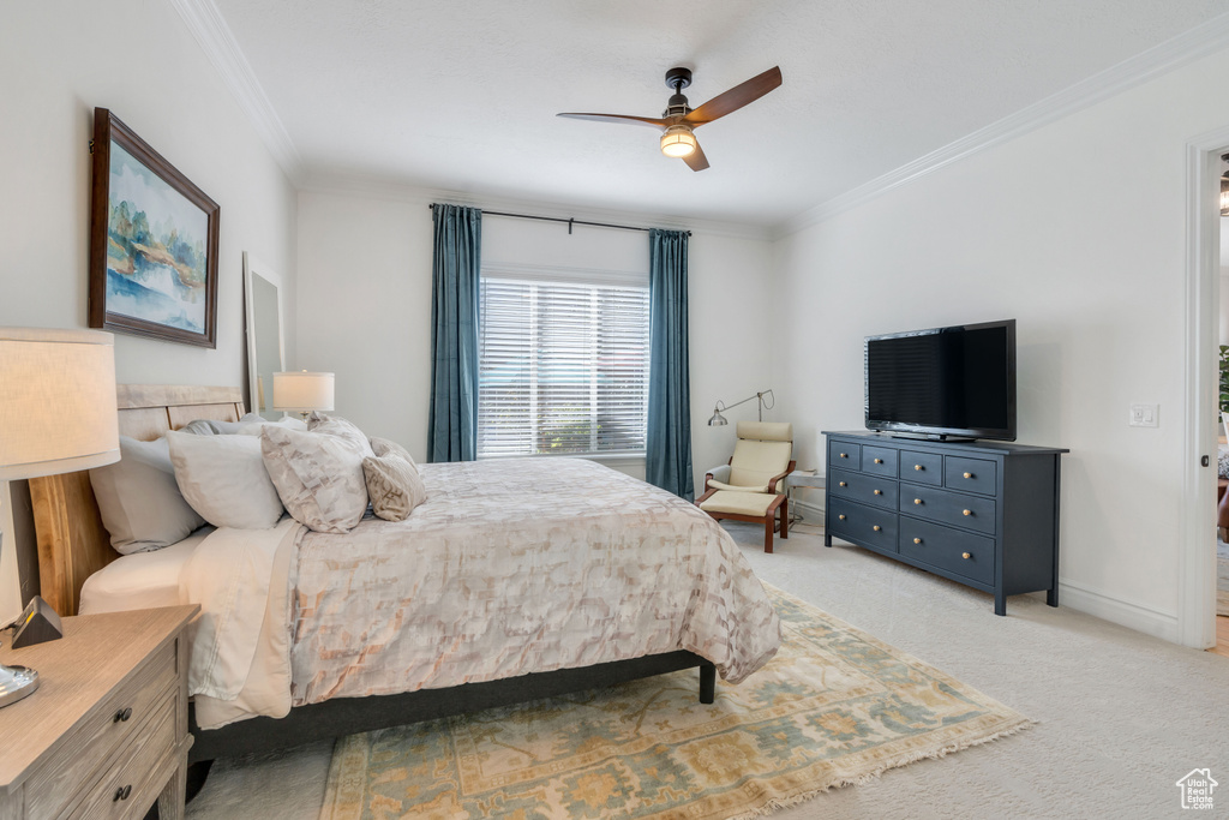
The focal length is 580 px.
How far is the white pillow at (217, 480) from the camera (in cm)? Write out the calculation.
Edges: (166, 433), (275, 524)
Actual size ≈ 43.2 cm
Size in the image = √((275 - 166)² + (524 - 433)²) = 142 px
Depth = focal length · actual size / size in the image = 580 · 43.2 / 142 = 176.5 cm
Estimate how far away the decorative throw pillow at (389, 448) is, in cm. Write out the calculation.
Edges: (370, 438), (415, 467)
Actual size ≈ 25.7 cm
Size in the image = √((415 - 370)² + (467 - 438)²) = 54 px
Depth = focal length · actual size / size in the image = 580 · 25.7 / 54 = 276.0 cm
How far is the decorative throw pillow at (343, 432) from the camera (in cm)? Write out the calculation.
Edges: (307, 419), (374, 453)
Actual size ≈ 32.6 cm
Size in the image = √((374 - 307)² + (453 - 419)²) = 75 px
Depth = focal length · actual size / size in the image = 580 · 32.6 / 75 = 252.1 cm
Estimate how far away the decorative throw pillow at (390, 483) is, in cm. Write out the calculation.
Edges: (387, 454), (401, 520)
Actual size ≈ 23.7 cm
Size in the image = √((401 - 387)² + (520 - 454)²) = 67 px
Depth = focal length · actual size / size in the image = 580 · 23.7 / 67 = 205.2 cm
